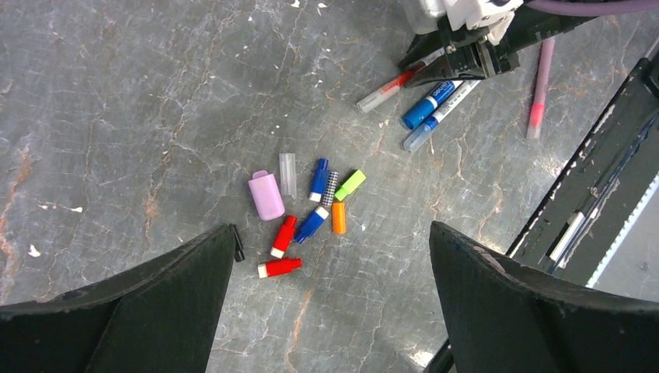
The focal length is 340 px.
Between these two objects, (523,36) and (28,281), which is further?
(28,281)

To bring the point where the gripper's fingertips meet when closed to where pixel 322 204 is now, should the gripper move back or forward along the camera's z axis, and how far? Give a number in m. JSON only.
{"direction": "forward", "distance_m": 0.182}

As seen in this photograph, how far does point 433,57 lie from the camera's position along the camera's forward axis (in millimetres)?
337

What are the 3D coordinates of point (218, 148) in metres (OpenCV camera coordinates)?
(-0.106, -0.035, 0.306)

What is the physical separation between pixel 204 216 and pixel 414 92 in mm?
241

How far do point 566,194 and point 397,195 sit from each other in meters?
0.222

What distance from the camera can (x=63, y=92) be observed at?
0.902ft

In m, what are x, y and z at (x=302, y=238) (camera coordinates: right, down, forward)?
(-0.030, 0.048, 0.319)

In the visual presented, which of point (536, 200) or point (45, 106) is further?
point (536, 200)

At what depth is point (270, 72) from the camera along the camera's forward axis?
0.313 meters

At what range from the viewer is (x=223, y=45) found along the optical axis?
30.2 cm

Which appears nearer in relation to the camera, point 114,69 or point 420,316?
point 114,69

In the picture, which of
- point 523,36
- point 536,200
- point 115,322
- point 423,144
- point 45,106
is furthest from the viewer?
point 536,200

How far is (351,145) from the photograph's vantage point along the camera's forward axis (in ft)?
1.102

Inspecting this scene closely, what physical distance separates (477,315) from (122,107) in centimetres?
31.1

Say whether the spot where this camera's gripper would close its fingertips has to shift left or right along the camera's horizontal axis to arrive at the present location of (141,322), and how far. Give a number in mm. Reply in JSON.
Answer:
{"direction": "left", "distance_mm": 43}

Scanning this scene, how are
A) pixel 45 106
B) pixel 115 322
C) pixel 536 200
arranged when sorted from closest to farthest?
1. pixel 115 322
2. pixel 45 106
3. pixel 536 200

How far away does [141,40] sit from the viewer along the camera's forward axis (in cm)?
28.6

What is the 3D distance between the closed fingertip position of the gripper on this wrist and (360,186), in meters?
0.195

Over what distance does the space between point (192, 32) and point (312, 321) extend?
0.295 m

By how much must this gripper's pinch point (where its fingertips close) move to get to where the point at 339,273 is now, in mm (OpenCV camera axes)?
(6, 69, 192)

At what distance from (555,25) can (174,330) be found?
27.0 centimetres

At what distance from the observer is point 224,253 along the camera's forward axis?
0.135m

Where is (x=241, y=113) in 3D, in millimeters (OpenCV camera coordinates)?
(-86, -68, 309)

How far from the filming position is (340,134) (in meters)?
0.332

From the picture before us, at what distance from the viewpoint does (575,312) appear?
0.058 meters

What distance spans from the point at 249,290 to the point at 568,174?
1.281 ft
